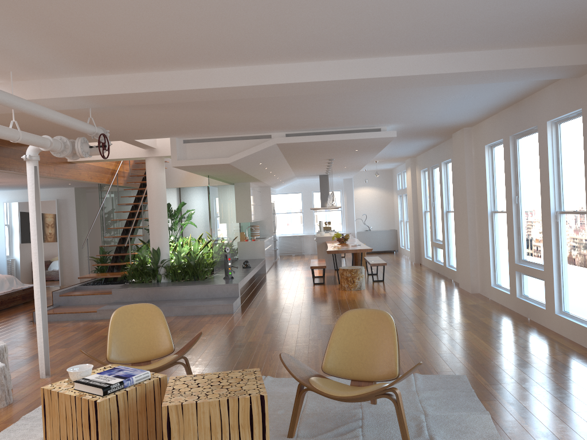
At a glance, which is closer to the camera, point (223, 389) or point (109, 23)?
point (223, 389)

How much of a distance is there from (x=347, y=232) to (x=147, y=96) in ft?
43.0

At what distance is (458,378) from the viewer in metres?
4.29

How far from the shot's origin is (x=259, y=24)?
3531 mm

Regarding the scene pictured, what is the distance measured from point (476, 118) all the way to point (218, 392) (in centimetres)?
604

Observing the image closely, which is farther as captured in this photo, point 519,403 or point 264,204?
point 264,204

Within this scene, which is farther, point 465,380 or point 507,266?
point 507,266

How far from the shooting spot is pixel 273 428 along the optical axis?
3.50 meters

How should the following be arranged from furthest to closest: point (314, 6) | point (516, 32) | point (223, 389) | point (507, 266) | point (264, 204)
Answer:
point (264, 204), point (507, 266), point (516, 32), point (314, 6), point (223, 389)

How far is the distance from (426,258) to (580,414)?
8.83m

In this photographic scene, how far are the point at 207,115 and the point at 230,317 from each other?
116 inches

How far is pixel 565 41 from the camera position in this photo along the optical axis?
428 cm

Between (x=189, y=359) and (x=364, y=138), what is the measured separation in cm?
412

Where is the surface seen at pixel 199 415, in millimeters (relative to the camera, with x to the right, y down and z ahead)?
(-488, 1016, 2645)

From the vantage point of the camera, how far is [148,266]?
882 cm

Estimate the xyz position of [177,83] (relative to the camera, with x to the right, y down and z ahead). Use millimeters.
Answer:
(-1033, -1218, 4548)

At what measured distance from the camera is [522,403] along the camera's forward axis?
12.2 ft

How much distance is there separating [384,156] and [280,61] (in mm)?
8091

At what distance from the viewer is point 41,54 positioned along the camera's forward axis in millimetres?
3928

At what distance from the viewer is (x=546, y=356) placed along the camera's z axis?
4.80 metres

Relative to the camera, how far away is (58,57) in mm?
4015

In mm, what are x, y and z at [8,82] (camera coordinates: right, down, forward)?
(-2591, -1252, 4618)

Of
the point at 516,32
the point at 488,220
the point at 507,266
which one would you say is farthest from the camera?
the point at 488,220
